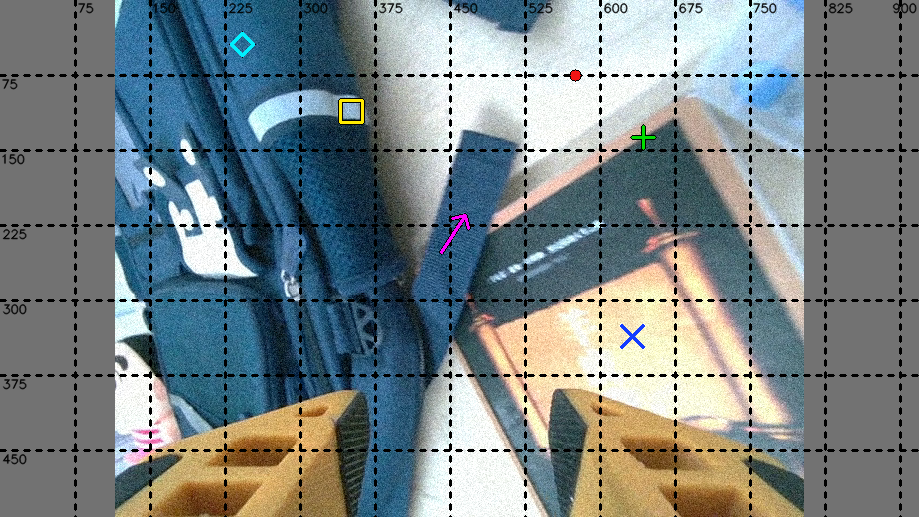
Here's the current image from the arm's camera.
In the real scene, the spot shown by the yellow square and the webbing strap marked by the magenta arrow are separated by 2.8 in, point to point.
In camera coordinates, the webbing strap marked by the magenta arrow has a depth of 6.9 in.
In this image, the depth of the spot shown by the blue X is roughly 6.0 in.
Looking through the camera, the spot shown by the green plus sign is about 5.2 in away.
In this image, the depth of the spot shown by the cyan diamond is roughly 6.7 in.
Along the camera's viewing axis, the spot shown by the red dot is 6.2 in out.
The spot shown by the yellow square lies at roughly 7.4 in from the camera.
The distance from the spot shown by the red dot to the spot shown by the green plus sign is 1.6 in.
